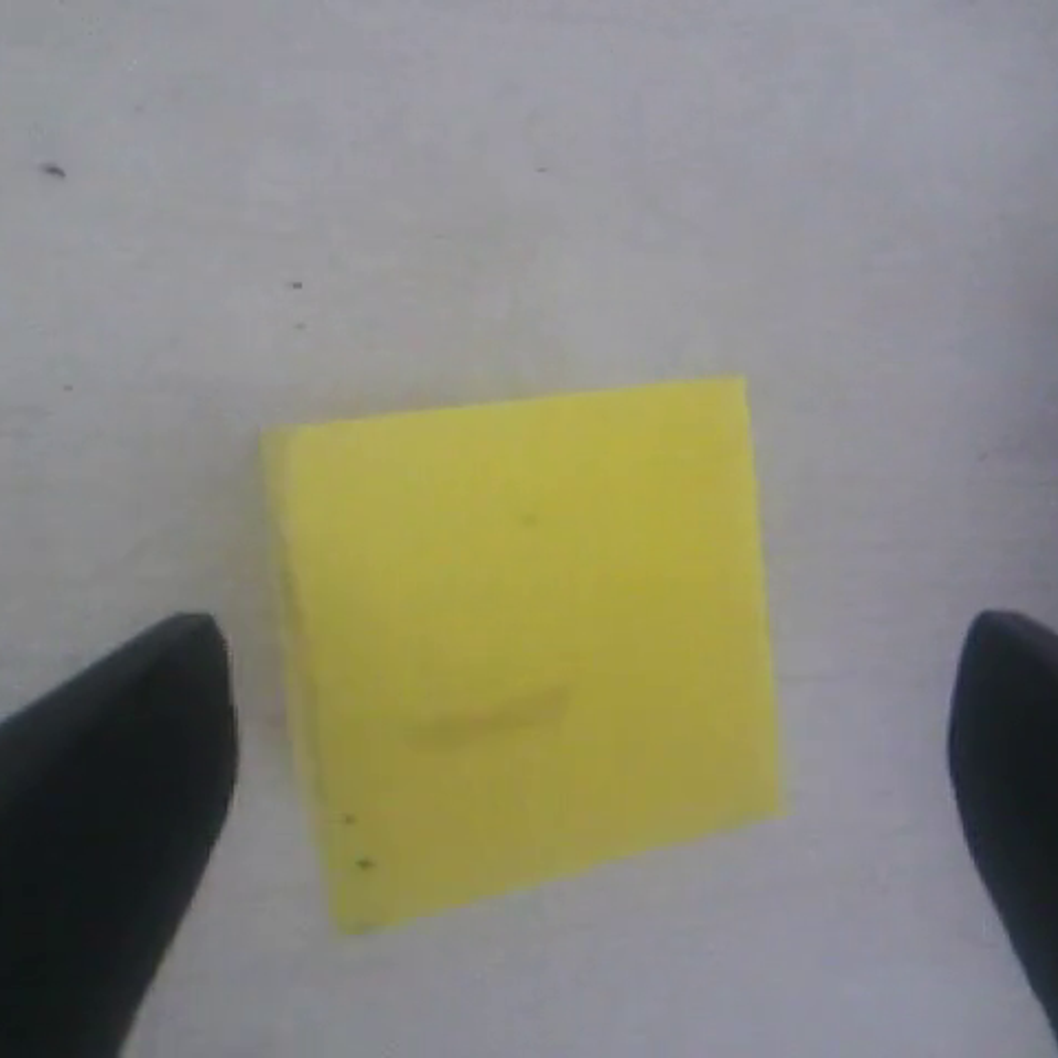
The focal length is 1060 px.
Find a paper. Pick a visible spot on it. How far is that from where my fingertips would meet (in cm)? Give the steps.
Where the fingertips would meet: at (593, 729), depth ~ 12.1 cm
Paper: at (525, 611), depth ~ 12.8 cm
Ahead = object depth - fingertip depth = 12.8 - 12.1 = 0.7 cm
Right of the fingertips ~ -0.8 cm
Down from the fingertips ~ -1.3 cm
Straight-line distance = sqrt(ahead**2 + right**2 + down**2) = sqrt(0.7**2 + (-0.8)**2 + (-1.3)**2) = 1.7 cm
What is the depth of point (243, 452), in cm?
17.5
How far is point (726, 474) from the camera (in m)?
0.138
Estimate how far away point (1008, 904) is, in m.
0.108
